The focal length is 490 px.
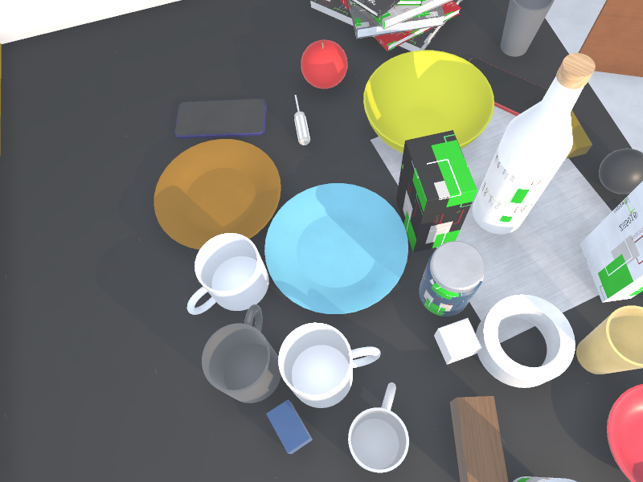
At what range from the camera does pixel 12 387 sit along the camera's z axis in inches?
26.94

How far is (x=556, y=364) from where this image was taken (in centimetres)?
60.4

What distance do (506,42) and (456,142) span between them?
1.168 ft

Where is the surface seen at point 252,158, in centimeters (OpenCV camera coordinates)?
(-11.1, -13.3, 79.9)

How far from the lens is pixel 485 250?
724 millimetres

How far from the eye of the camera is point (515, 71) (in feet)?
2.817

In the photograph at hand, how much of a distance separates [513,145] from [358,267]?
10.70 inches

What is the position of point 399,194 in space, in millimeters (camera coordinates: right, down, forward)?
(116, -69, 732)

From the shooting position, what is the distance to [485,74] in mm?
850

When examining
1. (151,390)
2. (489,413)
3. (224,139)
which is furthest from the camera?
(224,139)

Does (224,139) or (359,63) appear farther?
(359,63)

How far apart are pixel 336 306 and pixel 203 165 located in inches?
12.87

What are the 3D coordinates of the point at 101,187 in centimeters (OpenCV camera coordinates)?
(-36.2, -8.8, 81.4)

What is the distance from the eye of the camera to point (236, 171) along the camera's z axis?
0.805 meters

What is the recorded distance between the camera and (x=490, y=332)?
62.6 centimetres

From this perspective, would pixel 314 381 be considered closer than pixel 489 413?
No

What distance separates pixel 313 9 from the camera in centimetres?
95.3

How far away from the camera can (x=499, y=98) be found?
0.826 metres

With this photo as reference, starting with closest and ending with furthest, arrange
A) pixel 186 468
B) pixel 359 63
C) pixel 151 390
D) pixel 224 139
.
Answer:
pixel 186 468 < pixel 151 390 < pixel 224 139 < pixel 359 63

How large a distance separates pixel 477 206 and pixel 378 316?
0.218m

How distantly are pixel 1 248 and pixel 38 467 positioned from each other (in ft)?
1.126

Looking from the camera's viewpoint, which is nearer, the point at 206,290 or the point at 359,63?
the point at 206,290

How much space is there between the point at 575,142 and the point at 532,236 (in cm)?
17.1
